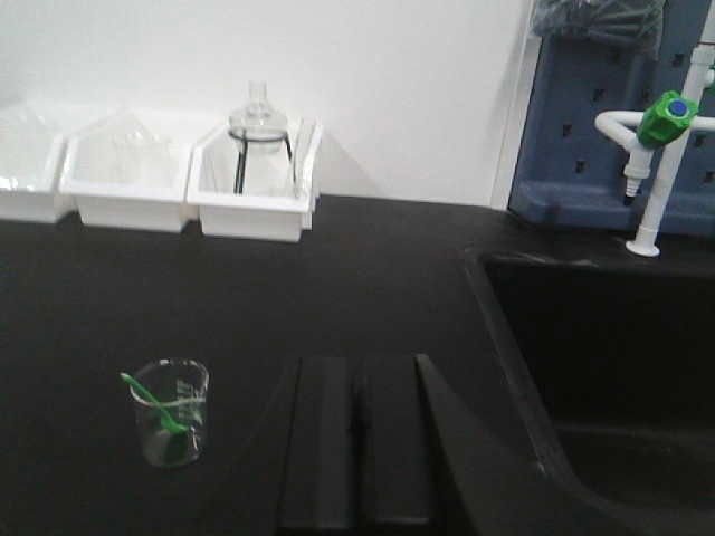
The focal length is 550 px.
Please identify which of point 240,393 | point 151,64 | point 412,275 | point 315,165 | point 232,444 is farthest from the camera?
point 151,64

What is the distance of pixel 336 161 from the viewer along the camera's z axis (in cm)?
90.4

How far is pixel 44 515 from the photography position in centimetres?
34.0

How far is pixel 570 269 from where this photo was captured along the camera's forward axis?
73.4cm

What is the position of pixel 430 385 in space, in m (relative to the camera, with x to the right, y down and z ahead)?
(0.014, 0.026, 0.105)

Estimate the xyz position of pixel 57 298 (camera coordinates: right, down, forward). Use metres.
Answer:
(-0.302, 0.049, 0.568)

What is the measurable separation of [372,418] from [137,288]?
1.807ft

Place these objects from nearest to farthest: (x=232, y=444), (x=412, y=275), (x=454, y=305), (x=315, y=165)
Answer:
(x=232, y=444) < (x=454, y=305) < (x=412, y=275) < (x=315, y=165)

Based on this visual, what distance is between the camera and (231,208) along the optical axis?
0.700 metres

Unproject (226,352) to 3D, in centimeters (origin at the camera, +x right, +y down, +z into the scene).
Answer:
(-11.7, 9.3, 50.3)

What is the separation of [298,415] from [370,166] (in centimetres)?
82.5

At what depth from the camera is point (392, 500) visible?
80 mm

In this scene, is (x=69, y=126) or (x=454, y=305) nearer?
(x=454, y=305)

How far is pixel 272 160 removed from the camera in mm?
748

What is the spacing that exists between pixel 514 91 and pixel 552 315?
345 millimetres

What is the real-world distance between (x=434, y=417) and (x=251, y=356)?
0.426 meters

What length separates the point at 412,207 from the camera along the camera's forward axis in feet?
2.925

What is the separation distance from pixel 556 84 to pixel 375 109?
270mm

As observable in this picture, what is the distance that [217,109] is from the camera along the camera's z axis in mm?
875

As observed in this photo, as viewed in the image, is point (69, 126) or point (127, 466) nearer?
point (127, 466)

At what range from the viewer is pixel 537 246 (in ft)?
2.552

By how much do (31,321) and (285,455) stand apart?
1.745 feet

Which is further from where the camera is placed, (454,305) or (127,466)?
(454,305)
